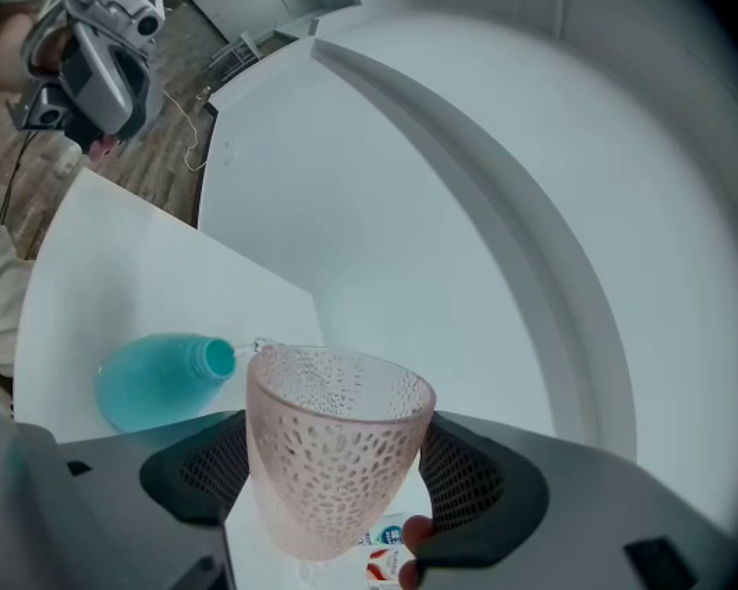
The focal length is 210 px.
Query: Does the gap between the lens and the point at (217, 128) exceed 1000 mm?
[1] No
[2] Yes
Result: [2]
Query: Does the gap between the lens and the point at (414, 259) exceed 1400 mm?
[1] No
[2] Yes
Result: [1]
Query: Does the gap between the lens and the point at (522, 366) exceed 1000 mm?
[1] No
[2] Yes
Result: [1]
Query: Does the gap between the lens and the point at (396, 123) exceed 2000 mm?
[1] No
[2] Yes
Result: [1]
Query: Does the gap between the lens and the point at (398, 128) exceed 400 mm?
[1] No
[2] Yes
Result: [2]
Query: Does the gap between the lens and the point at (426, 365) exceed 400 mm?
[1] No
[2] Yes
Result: [2]
